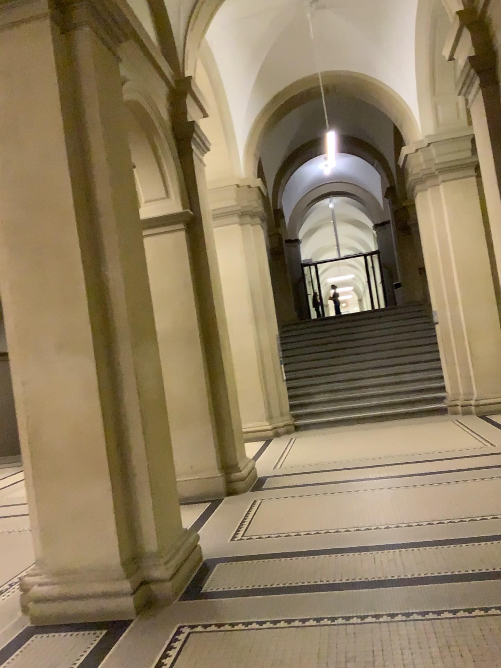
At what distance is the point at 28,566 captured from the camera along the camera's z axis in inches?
151

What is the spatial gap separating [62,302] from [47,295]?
125 mm

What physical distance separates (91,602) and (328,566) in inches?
60.5

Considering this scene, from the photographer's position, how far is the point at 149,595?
345 centimetres

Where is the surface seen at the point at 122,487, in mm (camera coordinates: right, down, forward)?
(-847, 1079, 3723)

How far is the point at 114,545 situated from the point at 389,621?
68.1 inches

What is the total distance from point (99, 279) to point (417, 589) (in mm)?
2776

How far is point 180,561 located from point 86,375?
142 centimetres

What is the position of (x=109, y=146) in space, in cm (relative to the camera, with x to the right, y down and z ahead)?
(-100, -130, 399)

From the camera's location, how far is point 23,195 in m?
3.76

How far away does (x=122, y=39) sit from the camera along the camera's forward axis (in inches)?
174

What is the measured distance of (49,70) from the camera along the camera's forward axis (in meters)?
3.73

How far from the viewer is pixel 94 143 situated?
3.87 metres

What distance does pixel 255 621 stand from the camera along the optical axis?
3.10 meters

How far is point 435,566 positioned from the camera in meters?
3.48

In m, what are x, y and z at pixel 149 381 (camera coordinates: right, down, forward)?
(-0.70, 0.38, 3.86)

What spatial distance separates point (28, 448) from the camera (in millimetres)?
3719

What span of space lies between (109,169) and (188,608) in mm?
2948
